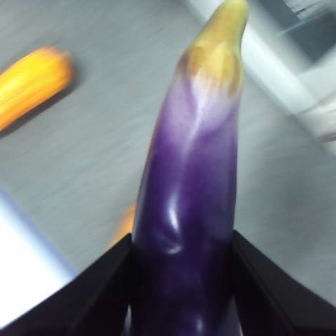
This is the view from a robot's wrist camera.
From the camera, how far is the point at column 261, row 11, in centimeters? 31.6 cm
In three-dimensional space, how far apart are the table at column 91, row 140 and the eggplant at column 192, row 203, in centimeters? 29.7 cm
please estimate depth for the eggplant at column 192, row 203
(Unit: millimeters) 88 mm
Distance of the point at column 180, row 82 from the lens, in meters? 0.097 m
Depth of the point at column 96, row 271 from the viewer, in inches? 3.6 in
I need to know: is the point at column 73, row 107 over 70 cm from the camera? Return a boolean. False
